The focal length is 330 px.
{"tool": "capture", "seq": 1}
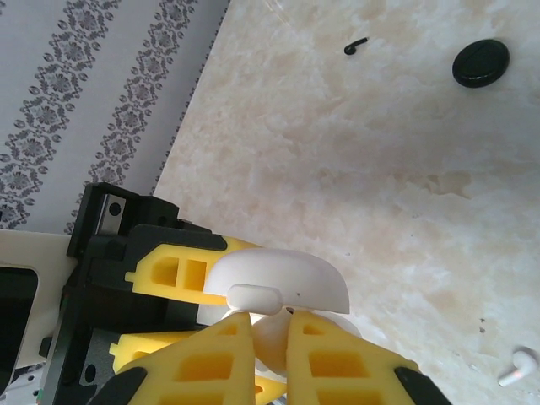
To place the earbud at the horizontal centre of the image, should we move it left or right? Left.
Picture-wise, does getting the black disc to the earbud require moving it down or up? Down.
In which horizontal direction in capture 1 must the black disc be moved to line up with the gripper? Left.
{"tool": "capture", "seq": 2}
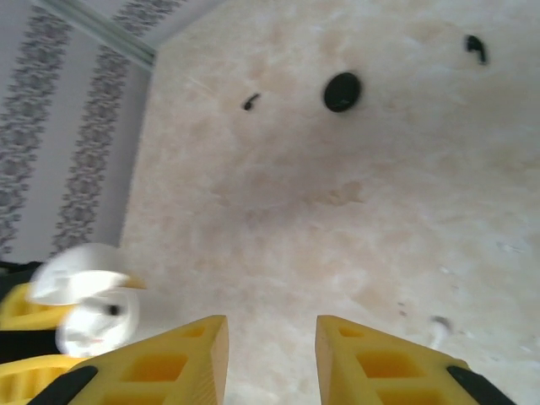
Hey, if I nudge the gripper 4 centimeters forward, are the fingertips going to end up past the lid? Yep.
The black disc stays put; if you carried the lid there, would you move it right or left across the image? Right.
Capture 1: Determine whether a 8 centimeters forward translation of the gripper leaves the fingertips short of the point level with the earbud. Yep.
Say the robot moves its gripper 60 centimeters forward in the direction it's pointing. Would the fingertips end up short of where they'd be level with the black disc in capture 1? Nope.
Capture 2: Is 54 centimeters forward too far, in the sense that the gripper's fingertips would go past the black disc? Yep.
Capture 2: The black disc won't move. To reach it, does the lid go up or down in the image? Up.
